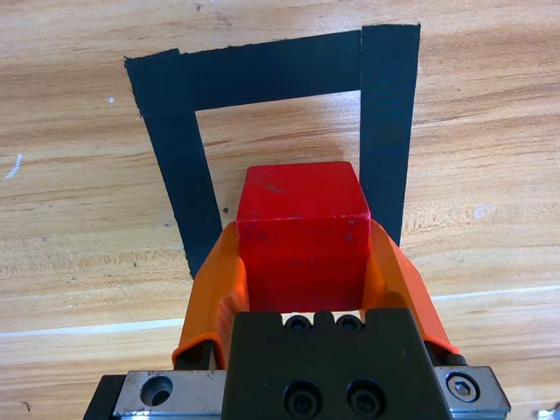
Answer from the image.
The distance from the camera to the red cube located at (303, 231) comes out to 105 millimeters.
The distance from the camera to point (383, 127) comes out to 134 millimeters.
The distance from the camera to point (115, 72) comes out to 122 millimeters.
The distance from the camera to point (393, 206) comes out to 152 millimeters.
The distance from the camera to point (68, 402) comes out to 229 millimeters.
